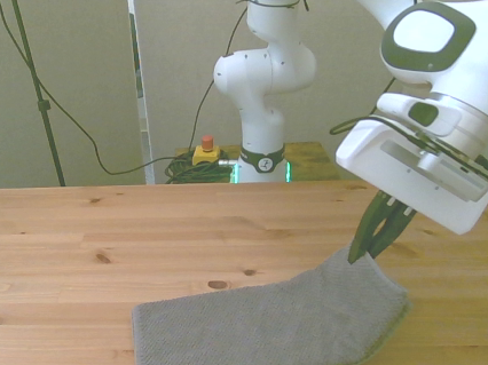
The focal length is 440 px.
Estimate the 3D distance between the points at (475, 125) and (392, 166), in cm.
9.4
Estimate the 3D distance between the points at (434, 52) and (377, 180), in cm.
15.7
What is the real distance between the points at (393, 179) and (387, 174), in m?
0.010
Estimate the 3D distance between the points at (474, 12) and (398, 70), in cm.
9.5
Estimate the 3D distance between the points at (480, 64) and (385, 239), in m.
0.223
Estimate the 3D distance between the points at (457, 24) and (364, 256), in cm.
28.9
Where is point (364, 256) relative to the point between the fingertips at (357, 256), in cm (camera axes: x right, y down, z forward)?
0.6, -0.1, -0.9
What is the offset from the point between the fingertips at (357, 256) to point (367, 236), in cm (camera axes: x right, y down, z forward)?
0.4, -2.8, -2.2
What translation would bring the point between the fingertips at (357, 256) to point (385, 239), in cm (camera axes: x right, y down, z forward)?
2.8, -2.4, -1.9
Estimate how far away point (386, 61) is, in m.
0.562
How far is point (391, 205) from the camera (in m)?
0.551
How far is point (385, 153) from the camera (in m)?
0.521
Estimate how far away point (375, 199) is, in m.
0.567
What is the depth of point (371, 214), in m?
0.564
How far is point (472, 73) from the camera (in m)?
0.490
